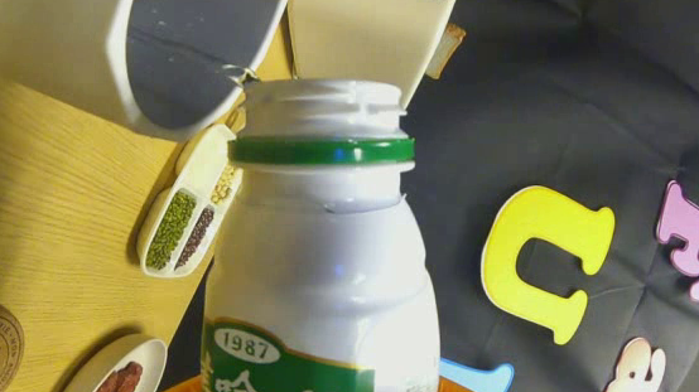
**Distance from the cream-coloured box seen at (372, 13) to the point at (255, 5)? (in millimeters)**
The distance of the point at (255, 5) from the cream-coloured box seen at (372, 13) is about 256 millimetres.

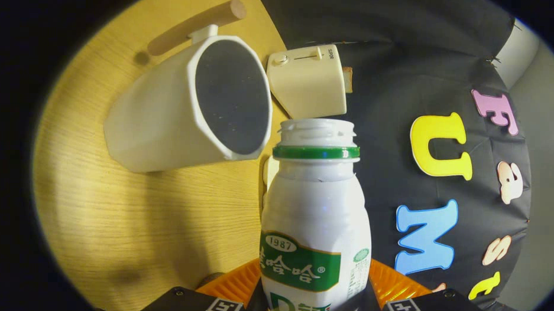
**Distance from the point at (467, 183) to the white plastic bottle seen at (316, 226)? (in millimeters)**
The distance of the white plastic bottle seen at (316, 226) from the point at (467, 183) is about 911 millimetres.

